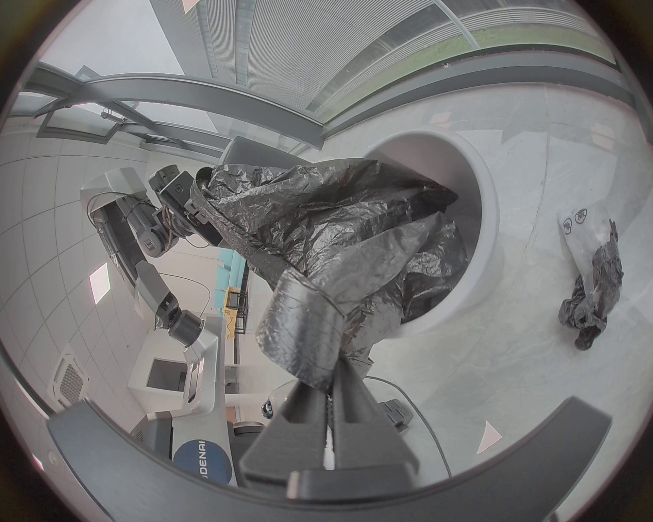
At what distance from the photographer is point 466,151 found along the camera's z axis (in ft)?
0.315

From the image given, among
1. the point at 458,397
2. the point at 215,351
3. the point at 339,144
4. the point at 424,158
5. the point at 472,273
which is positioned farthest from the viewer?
the point at 339,144

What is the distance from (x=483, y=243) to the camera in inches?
3.44

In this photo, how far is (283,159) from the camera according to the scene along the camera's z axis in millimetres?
426

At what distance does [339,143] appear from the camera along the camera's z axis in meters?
0.858

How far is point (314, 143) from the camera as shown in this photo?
1.040 metres

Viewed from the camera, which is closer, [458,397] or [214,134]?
[458,397]

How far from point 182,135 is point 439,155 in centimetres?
304.5

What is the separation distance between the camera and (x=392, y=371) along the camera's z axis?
1.204 feet

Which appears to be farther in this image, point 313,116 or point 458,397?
point 313,116

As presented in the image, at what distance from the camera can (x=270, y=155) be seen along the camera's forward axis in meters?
0.405

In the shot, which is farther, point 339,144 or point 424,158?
point 339,144

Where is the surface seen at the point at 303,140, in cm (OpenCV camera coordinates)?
(-14.7, -79.5, 101.2)

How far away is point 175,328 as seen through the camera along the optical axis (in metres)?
0.327

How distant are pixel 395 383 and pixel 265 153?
0.652 meters

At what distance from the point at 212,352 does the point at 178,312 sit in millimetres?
147

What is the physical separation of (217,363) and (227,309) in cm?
318.2

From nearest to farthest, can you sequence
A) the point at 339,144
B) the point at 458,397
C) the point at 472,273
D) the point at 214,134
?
the point at 472,273 < the point at 458,397 < the point at 339,144 < the point at 214,134

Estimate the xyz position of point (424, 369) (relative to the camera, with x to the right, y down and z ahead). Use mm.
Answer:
(206, 224, 305)

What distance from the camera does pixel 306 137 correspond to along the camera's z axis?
100.3 cm

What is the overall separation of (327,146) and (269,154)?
2.511 ft

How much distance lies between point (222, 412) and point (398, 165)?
1.552 ft

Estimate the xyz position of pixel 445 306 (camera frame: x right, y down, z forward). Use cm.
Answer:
(8.2, 3.1, 10.6)
